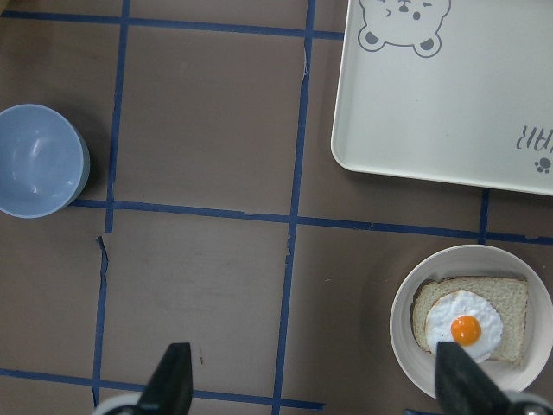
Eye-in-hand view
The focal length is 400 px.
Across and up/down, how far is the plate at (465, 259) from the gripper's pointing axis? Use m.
Aligning the claw with the plate at (465, 259) in the tool frame takes 0.217 m right and 0.044 m down.
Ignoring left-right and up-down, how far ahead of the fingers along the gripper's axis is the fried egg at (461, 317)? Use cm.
Roughly 31.4 cm.
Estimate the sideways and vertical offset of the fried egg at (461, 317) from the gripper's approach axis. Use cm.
The sideways and vertical offset from the gripper's axis to the fried egg at (461, 317) is 20.6 cm right and 10.9 cm down.
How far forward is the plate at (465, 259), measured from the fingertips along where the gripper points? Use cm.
33.7 cm ahead.
